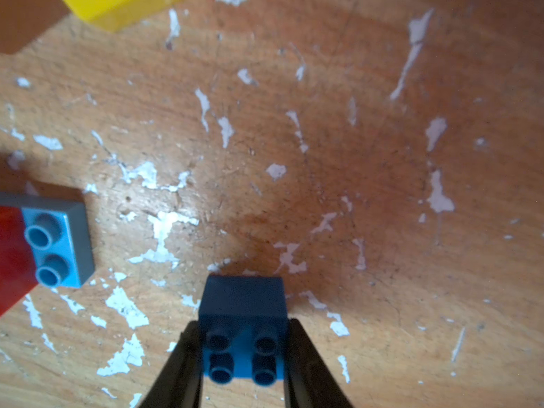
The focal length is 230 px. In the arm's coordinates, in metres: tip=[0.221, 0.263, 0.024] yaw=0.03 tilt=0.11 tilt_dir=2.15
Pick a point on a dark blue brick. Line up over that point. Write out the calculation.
Dark blue brick: pixel (244, 302)
Where the gripper would land: (245, 332)
Error right in the picture ≈ 0.000 m
Error up in the picture ≈ 0.017 m
Picture right, in the arm's axes = (cos(yaw), sin(yaw)) = (cos(0.03), sin(0.03)) = (1.000, 0.030)
Picture up, in the arm's axes = (-sin(yaw), cos(yaw)) = (-0.030, 1.000)
Move = error right * picture right + error up * picture up = 0.000 * (1.000, 0.030) + 0.017 * (-0.030, 1.000) = (-0.001, 0.017) m
New position = tip + move = (0.221, 0.263) + (-0.001, 0.017) = (0.220, 0.280) m
Distance to move = sqrt((-0.001)^2 + 0.017^2) = 0.017 m
Lined up to begin with (within 0.02 m)? 0.017 < 0.02, so yes
